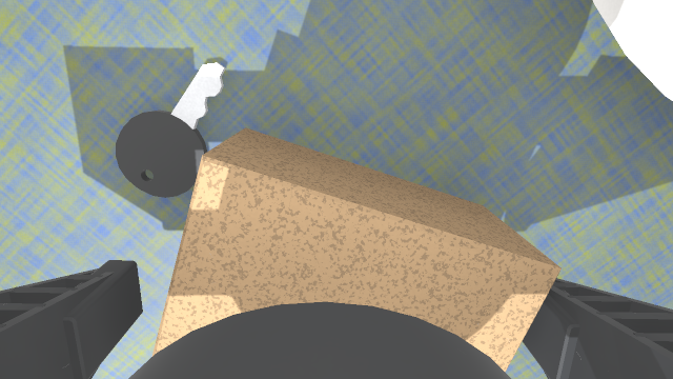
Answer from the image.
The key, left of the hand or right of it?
left
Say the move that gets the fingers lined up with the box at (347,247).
right: 5 mm, up: 22 mm
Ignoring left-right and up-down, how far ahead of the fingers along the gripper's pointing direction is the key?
24 mm
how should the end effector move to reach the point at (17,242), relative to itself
left: 109 mm, up: 4 mm, forward: 27 mm
